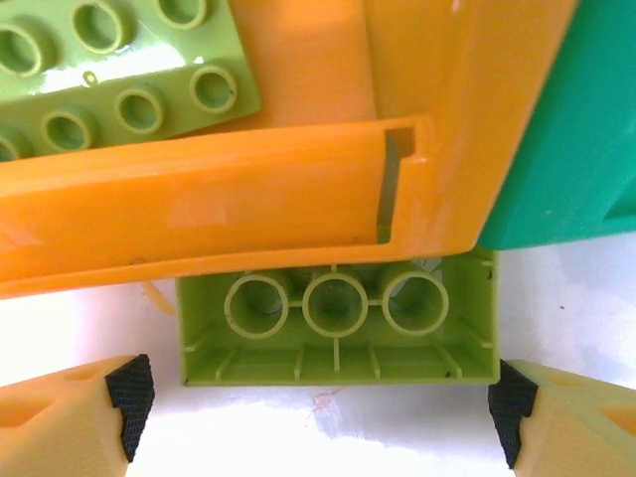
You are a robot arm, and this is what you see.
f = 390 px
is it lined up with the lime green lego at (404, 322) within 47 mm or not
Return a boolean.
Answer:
true
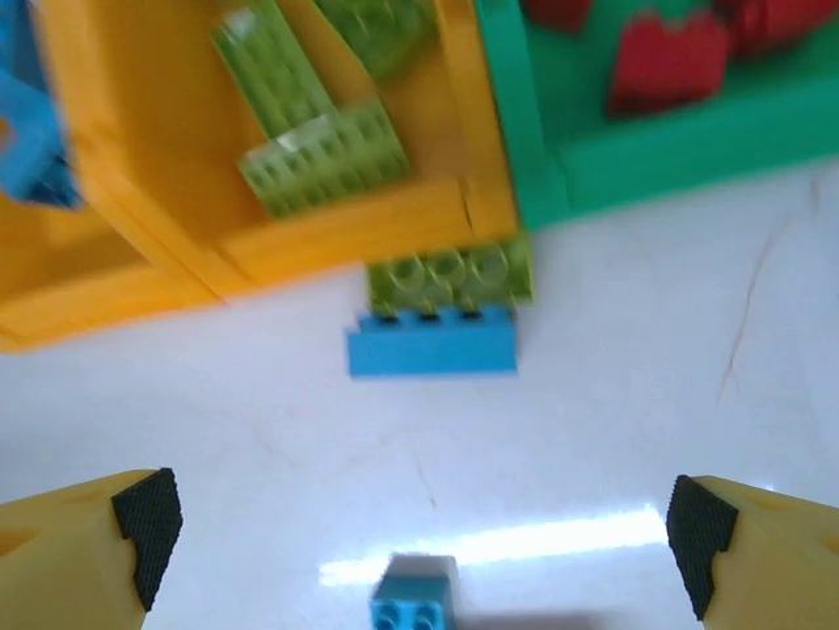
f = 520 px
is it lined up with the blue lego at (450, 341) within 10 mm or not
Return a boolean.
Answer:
false
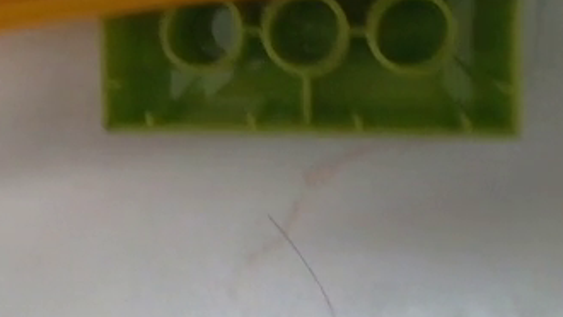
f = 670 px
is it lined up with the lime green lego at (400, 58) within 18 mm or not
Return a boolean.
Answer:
false
